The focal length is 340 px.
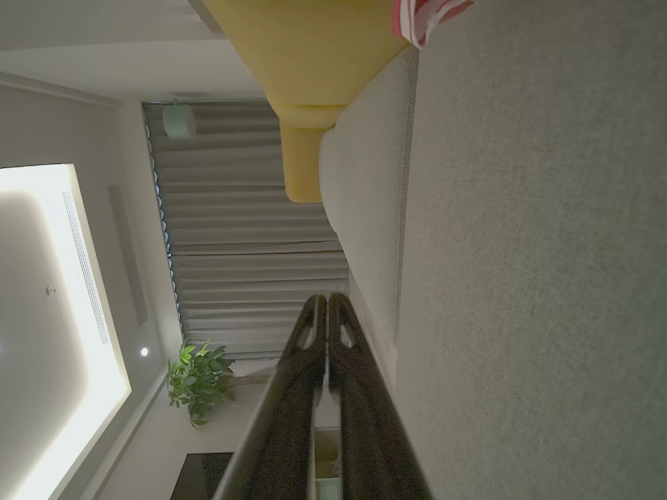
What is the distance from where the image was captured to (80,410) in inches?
100.46

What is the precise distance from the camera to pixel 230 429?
3070 millimetres

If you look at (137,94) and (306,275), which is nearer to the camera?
(137,94)

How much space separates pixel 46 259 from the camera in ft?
7.734

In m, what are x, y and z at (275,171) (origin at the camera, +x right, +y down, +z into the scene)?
(-0.612, -0.817, 3.677)

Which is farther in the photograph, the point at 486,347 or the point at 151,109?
the point at 151,109

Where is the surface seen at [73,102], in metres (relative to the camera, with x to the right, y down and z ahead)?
(-2.120, -1.206, 2.780)

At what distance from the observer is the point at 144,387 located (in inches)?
143.39

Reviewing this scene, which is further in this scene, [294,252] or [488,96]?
[294,252]

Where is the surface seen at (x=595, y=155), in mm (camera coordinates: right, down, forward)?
(102, -37, 137)

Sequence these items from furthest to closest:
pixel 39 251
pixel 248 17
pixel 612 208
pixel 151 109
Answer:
pixel 151 109 → pixel 39 251 → pixel 248 17 → pixel 612 208

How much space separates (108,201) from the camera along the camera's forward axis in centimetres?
320.9

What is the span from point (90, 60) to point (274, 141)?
190.6 centimetres

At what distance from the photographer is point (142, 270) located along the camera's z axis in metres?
3.776

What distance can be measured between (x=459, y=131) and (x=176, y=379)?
3794 mm

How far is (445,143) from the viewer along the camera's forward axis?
272mm

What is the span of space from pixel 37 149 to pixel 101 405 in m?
2.096

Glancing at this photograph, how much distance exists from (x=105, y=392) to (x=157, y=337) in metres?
1.157

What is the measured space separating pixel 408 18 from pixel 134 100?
3952 mm

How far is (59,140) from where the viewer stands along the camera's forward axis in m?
2.614

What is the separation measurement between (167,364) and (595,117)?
4767 millimetres

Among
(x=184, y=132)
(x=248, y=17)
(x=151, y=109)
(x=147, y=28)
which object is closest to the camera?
(x=248, y=17)

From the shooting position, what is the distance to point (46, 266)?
234.0 cm
